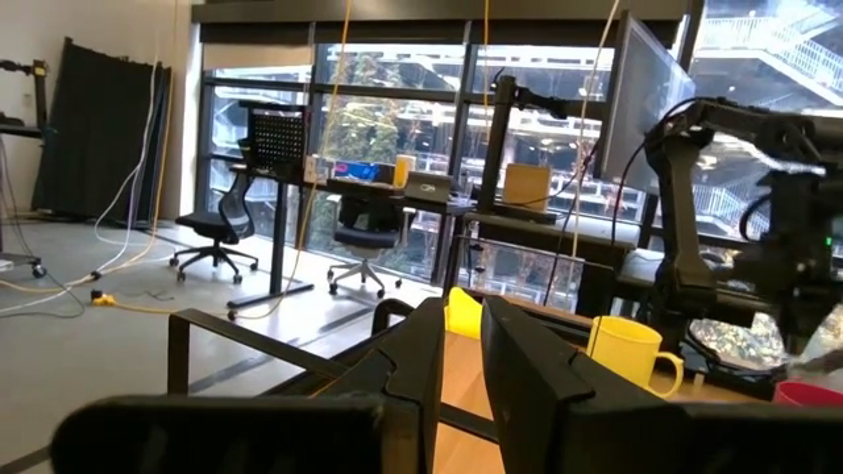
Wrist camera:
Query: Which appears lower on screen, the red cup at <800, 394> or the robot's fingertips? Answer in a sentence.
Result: In the picture, the red cup at <800, 394> appears lower than the robot's fingertips.
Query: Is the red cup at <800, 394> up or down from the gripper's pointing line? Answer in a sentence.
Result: It's down.
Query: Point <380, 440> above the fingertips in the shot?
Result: No.
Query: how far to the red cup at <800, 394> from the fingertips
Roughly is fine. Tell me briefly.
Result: About 41 cm straight-line.
